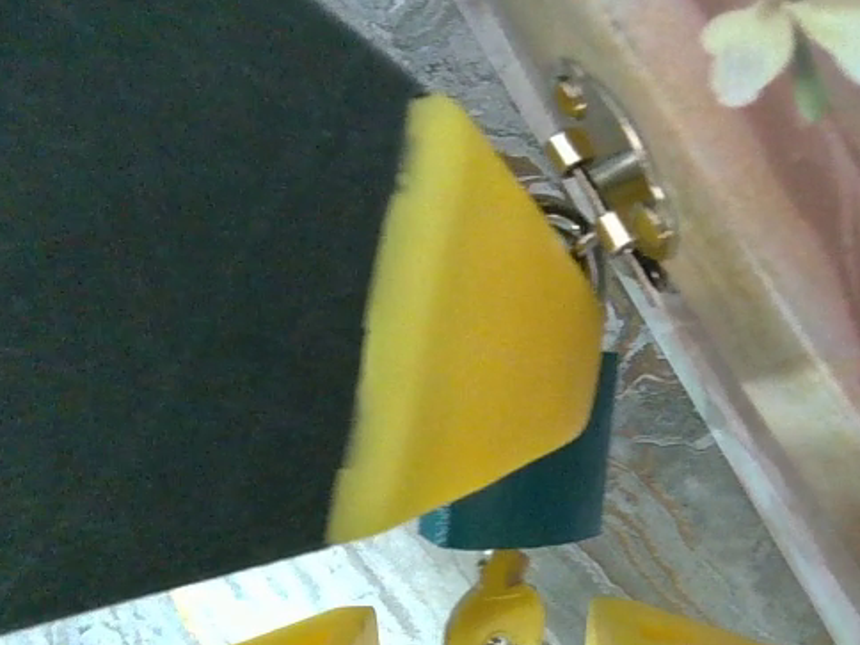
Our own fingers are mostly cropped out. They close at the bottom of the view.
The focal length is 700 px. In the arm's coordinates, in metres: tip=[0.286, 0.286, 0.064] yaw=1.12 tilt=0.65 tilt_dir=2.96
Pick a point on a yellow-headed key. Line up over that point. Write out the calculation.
Yellow-headed key: pixel (494, 633)
Going straight down, the gripper lands at: (504, 616)
Offset right in the picture ≈ -0.002 m
Offset up in the picture ≈ -0.002 m
Picture right, in the arm's axes = (cos(yaw), sin(yaw)) = (cos(1.12), sin(1.12)) = (0.436, 0.900)
Picture up, in the arm's axes = (-sin(yaw), cos(yaw)) = (-0.900, 0.436)
Move = offset right × picture right + offset up × picture up = -0.002 × (0.436, 0.900) + (-0.002) × (-0.900, 0.436) = (0.001, -0.003) m
Target = tip + move = (0.286, 0.286) + (0.001, -0.003) = (0.287, 0.283) m
Distance to move = √(0.001² + (-0.003)²) = 0.003 m
Lined up before moving (within 0.02 m)? 0.003 < 0.02, so yes
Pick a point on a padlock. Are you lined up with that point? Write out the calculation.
Padlock: pixel (530, 489)
Going straight down, the gripper lands at: (504, 616)
Offset right in the picture ≈ 0.007 m
Offset up in the picture ≈ 0.019 m
Picture right, in the arm's axes = (cos(yaw), sin(yaw)) = (cos(1.12), sin(1.12)) = (0.436, 0.900)
Picture up, in the arm's axes = (-sin(yaw), cos(yaw)) = (-0.900, 0.436)
Move = offset right × picture right + offset up × picture up = 0.007 × (0.436, 0.900) + 0.019 × (-0.900, 0.436) = (-0.014, 0.015) m
Target = tip + move = (0.286, 0.286) + (-0.014, 0.015) = (0.272, 0.301) m
Distance to move = √((-0.014)² + 0.015²) = 0.021 m
Lined up (within 0.02 m)? 0.021 ≥ 0.02, so no
